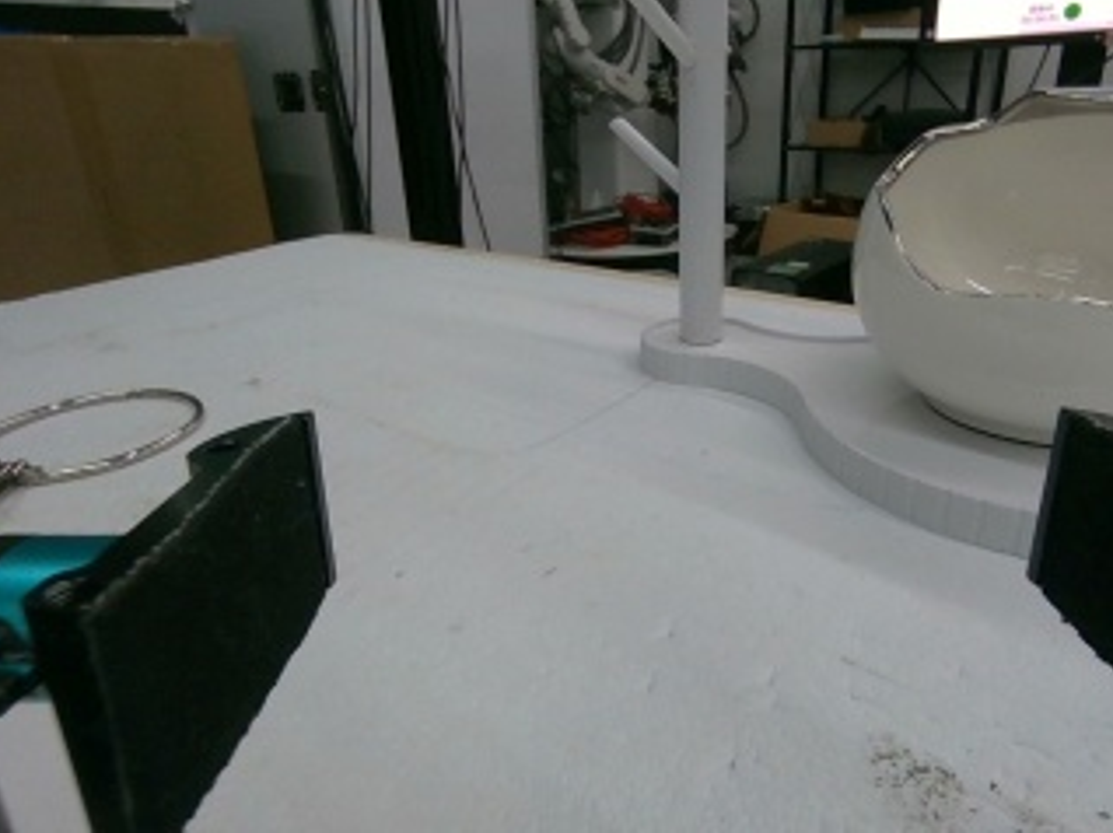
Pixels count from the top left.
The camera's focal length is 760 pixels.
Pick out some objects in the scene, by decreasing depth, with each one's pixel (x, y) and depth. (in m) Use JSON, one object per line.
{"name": "cardboard box", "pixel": [817, 131], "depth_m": 3.011}
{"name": "cardboard box", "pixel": [792, 222], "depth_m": 2.589}

